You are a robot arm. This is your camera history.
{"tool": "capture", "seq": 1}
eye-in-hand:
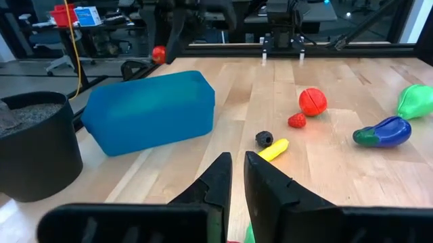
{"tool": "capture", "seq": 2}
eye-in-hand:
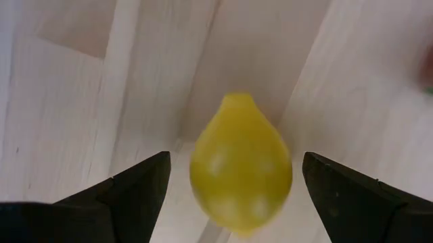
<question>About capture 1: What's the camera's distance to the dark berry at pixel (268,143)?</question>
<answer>Depth: 303 millimeters.</answer>
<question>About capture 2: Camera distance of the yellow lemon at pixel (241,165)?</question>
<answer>The depth is 82 millimeters.</answer>
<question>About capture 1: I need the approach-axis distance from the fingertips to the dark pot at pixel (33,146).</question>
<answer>Roughly 104 millimeters.</answer>
